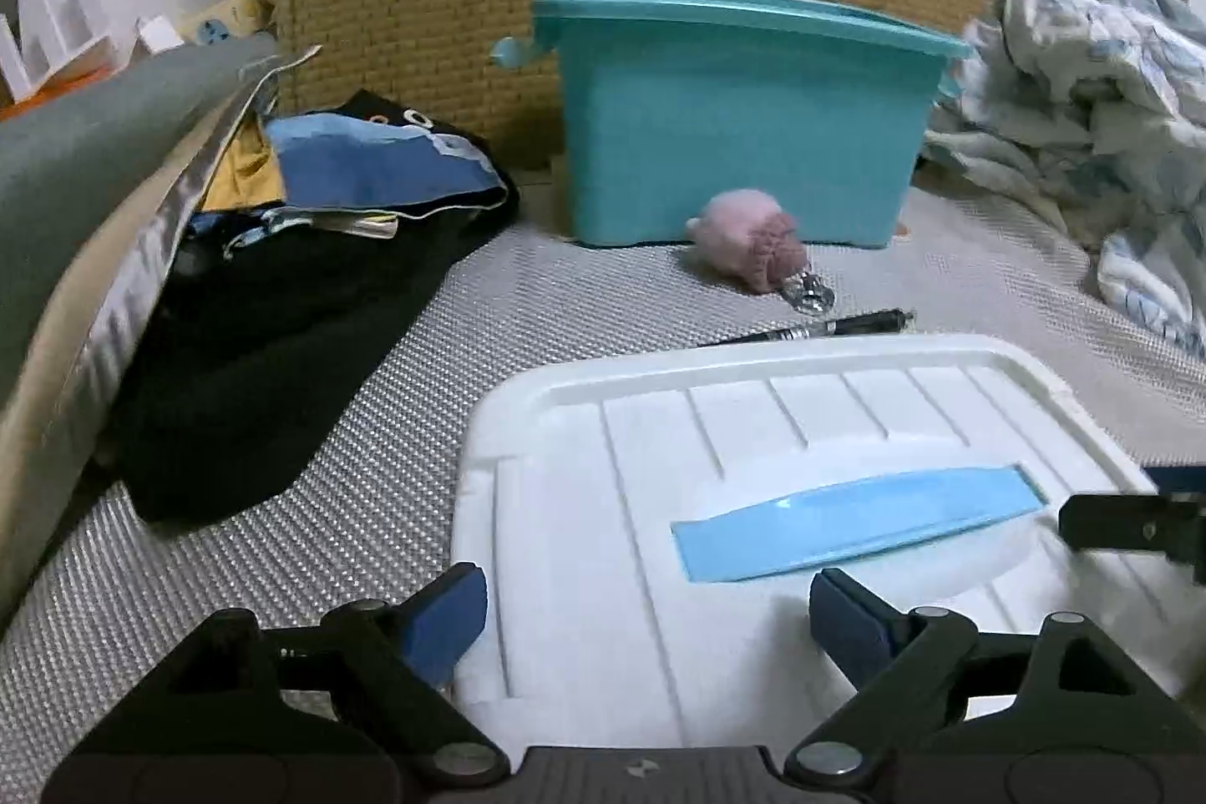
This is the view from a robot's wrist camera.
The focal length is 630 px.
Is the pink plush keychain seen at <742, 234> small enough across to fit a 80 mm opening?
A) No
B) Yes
B)
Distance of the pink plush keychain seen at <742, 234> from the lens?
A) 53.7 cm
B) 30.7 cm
B)
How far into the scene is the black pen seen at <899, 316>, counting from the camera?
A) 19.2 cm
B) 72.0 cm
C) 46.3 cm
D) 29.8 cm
D)
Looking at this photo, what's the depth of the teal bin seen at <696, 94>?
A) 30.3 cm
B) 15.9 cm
A)
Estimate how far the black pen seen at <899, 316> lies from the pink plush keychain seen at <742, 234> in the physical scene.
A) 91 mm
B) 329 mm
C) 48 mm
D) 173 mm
A)
